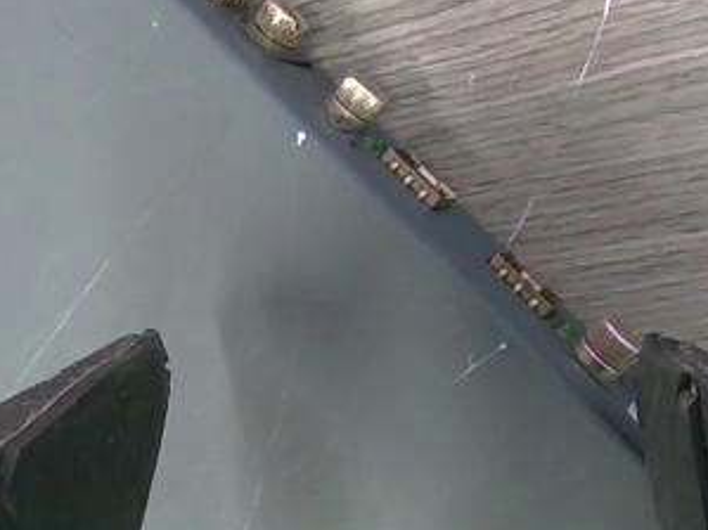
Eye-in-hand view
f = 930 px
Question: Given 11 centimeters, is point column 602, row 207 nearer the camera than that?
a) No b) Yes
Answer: a

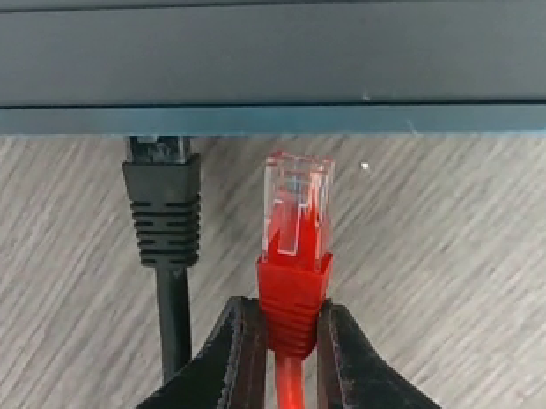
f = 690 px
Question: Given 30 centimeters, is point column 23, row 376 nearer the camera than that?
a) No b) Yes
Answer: b

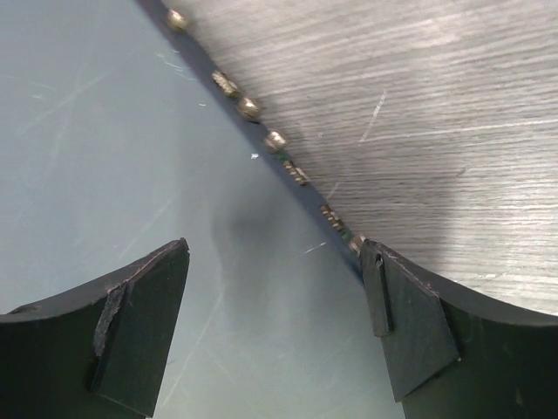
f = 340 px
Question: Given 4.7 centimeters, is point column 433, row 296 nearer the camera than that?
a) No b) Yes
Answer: a

